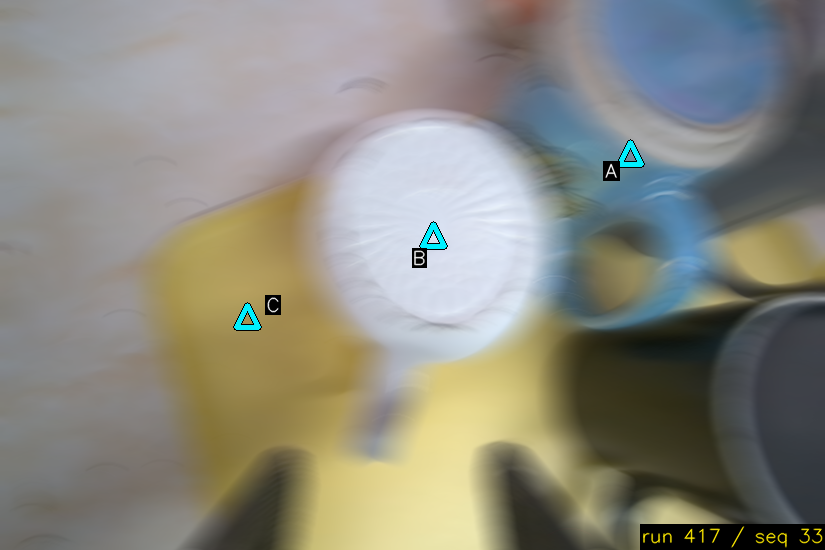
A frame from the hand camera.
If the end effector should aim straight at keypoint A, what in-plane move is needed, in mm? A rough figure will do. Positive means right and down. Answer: 78, -75
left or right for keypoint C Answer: left
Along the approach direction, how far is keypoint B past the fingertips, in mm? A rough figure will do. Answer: 51
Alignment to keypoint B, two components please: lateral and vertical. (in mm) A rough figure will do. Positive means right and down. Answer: 16, -49
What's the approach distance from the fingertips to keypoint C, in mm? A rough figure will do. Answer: 103
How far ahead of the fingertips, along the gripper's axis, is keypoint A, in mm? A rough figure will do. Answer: 49
